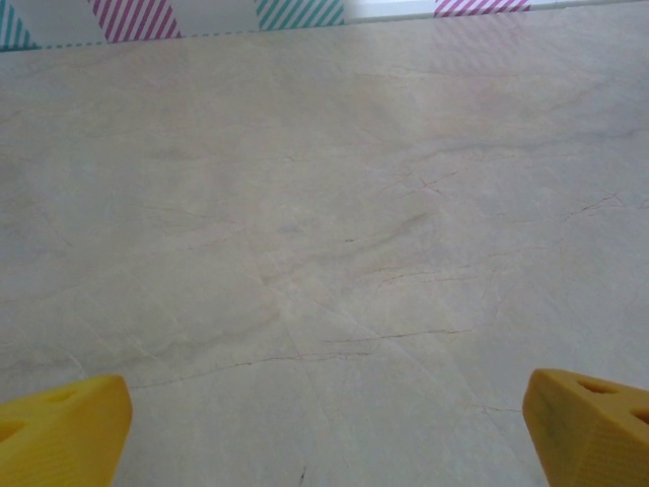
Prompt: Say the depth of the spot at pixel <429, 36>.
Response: 34.7 cm

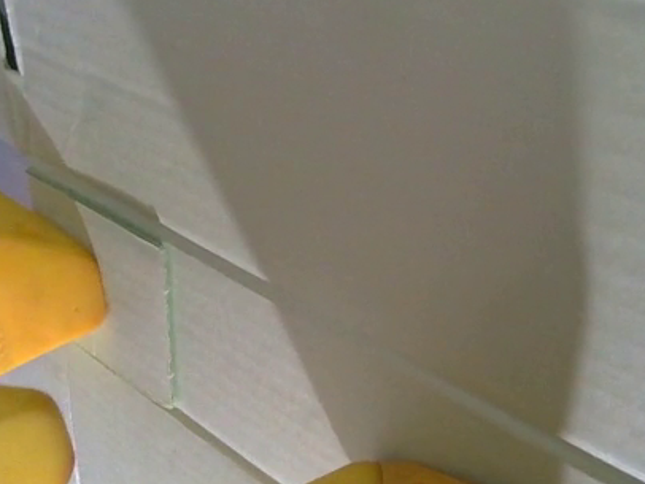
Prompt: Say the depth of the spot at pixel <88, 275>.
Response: 12.2 cm

